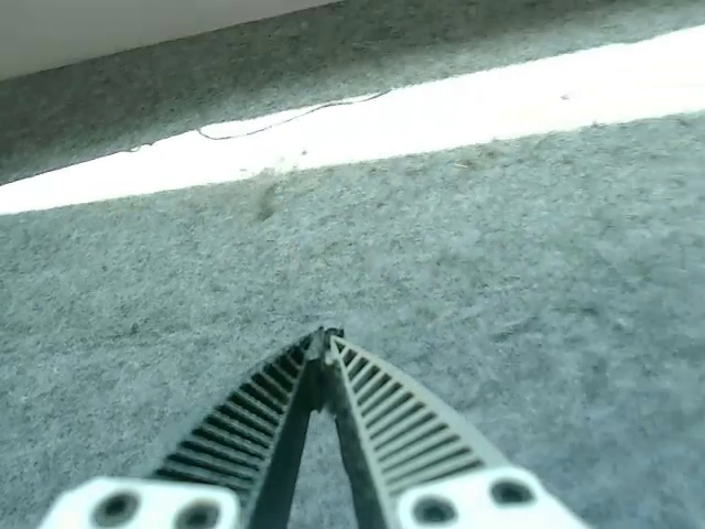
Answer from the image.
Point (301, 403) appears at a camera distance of 0.105 meters.
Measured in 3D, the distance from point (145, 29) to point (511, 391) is 0.413 meters.
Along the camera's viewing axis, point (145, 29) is 0.425 meters out.
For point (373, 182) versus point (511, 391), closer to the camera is point (511, 391).
